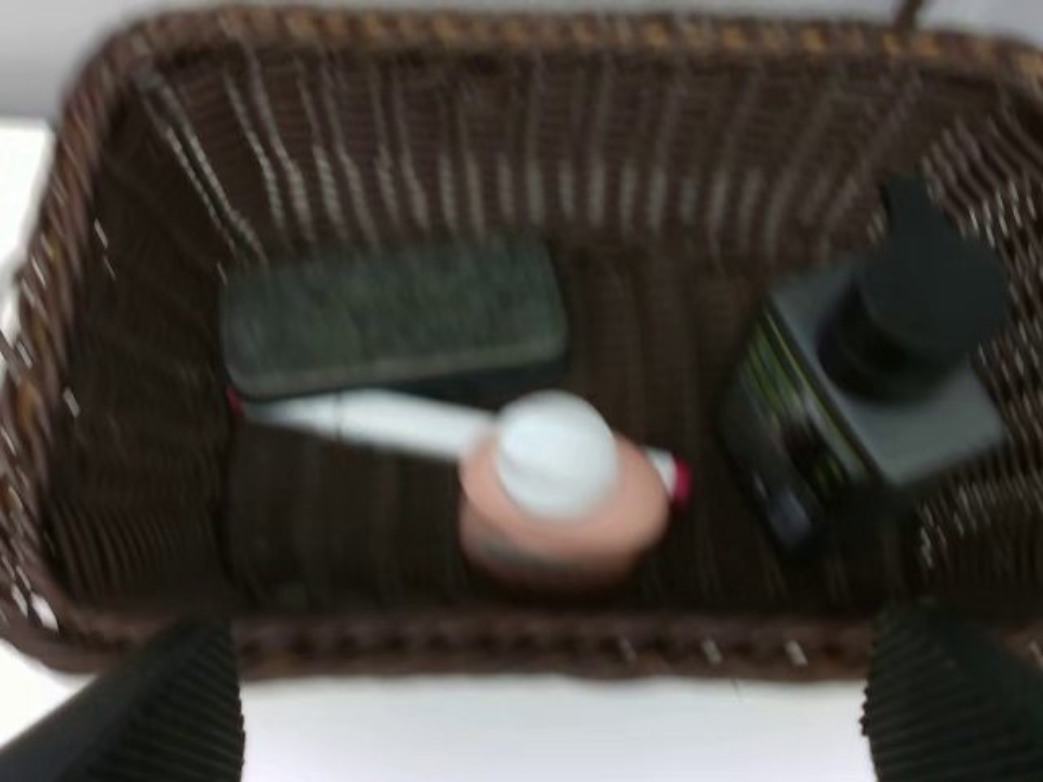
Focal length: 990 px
Carrying the dark green rectangular eraser block at pixel (393, 315) to the white cap at pixel (558, 491) means a horizontal move to the right in the frame.
compared to the dark green pump bottle at pixel (864, 383), the dark green rectangular eraser block at pixel (393, 315) is more to the left in this shot.
In image terms, the vertical direction the dark green rectangular eraser block at pixel (393, 315) must move to reach the white cap at pixel (558, 491) is down.
